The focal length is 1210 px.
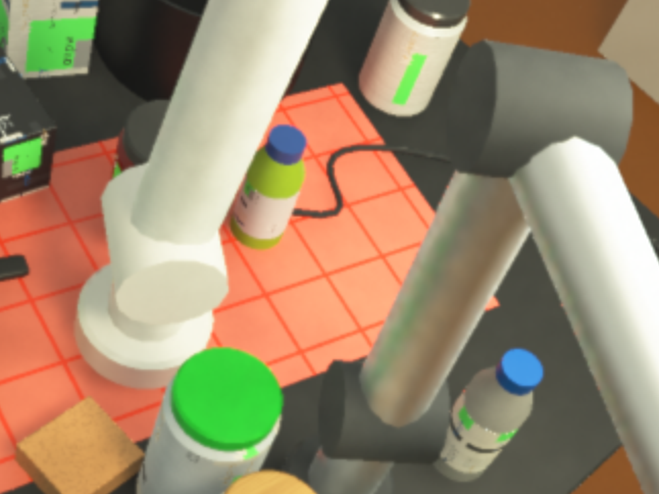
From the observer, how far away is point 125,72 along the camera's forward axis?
1.05 metres

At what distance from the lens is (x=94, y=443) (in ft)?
2.69

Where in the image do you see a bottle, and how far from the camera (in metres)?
(270,188), 0.937 metres

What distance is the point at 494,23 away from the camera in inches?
105.68

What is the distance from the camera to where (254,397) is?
73.8 centimetres

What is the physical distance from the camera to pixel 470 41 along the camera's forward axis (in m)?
2.62
